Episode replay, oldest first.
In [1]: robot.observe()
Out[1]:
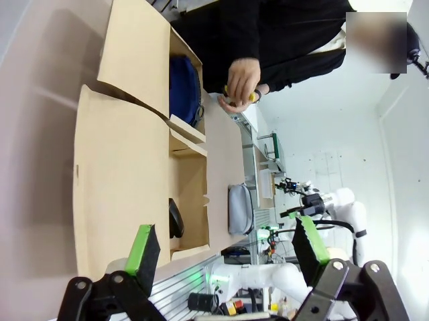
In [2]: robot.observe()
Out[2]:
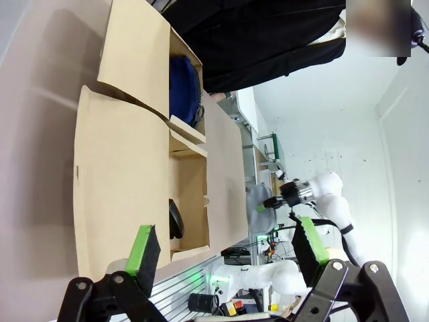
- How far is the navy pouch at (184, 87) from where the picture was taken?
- about 59.8cm
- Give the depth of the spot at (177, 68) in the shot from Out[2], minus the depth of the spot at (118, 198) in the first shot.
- 30.4cm
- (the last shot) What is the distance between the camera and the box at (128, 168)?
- about 32.2cm
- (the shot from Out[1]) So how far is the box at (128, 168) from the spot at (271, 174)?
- about 248.1cm
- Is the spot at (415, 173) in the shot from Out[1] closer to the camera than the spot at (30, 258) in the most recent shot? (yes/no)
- no
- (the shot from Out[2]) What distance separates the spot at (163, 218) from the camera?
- about 38.5cm
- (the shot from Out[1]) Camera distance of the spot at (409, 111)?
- about 228.1cm
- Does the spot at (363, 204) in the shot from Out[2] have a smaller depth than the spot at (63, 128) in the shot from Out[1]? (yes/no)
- no
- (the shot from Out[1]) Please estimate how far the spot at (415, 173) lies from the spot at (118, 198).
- about 319.4cm
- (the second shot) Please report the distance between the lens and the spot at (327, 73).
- about 257.8cm
